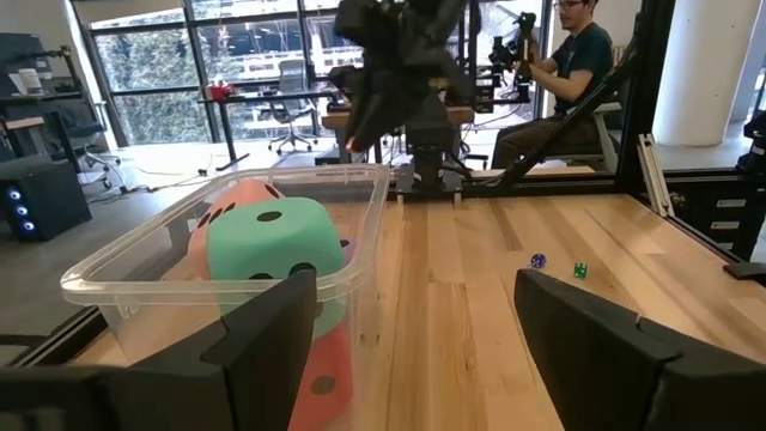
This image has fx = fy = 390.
Someone named the side of the pink die seen at column 251, row 190 that the tiny purple die seen at column 539, row 259 is on and got it wrong. Which side did they name, left or right? Answer: Left.
The tiny purple die seen at column 539, row 259 should sit in the middle of the final image. Adding canvas is not allowed, only trimming: which side, left or right? Answer: Left.
If the camera were focused on the pink die seen at column 251, row 190, would switching to the tiny purple die seen at column 539, row 259 mean focusing nearer? Answer: No.
Pulled directly away from the camera, would the tiny purple die seen at column 539, row 259 lead the way ahead of the pink die seen at column 251, row 190? Answer: Yes.
If this photo were rotated 360 degrees, which side would the bin seen at column 147, row 299 be on, right or left? Answer: Left.
